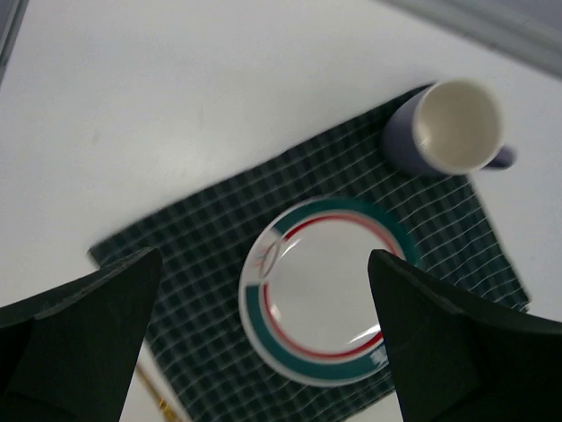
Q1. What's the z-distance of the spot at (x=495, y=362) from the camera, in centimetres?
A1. 6 centimetres

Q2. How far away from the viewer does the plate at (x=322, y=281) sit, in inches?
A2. 15 inches

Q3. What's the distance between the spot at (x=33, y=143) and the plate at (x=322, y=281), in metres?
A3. 0.33 metres

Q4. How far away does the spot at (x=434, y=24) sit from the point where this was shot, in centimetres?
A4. 40 centimetres

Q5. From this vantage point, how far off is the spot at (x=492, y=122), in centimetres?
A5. 30 centimetres

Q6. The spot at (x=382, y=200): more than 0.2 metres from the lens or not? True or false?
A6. true

